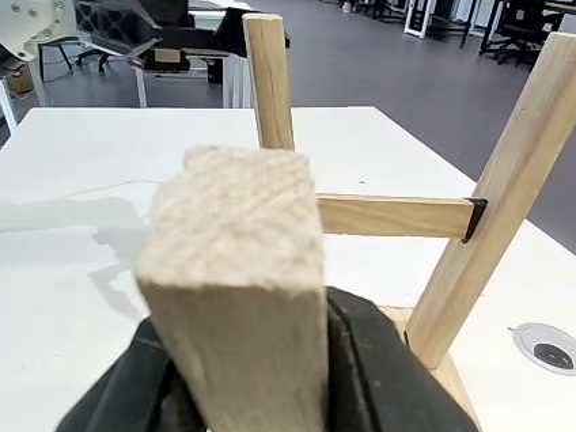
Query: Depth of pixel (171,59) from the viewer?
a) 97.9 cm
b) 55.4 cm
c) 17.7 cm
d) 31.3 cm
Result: d
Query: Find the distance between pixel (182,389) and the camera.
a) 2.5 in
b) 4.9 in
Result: a
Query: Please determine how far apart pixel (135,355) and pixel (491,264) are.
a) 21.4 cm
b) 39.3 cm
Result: a
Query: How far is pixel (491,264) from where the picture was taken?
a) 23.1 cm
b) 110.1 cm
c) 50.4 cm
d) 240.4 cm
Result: a
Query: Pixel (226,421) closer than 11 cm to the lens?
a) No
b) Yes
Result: b
